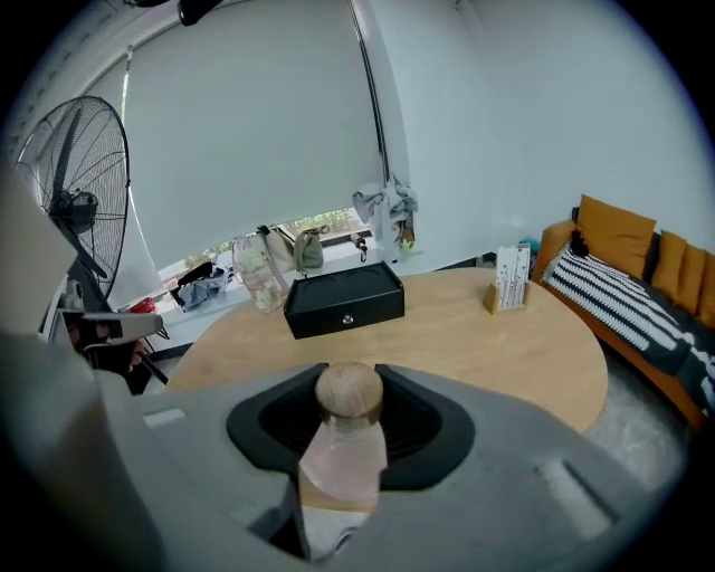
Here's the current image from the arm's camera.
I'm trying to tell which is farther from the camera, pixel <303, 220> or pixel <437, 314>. pixel <303, 220>
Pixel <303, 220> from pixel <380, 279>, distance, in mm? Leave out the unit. 902
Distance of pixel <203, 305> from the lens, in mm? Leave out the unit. 795
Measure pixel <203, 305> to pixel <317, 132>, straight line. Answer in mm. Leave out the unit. 1230
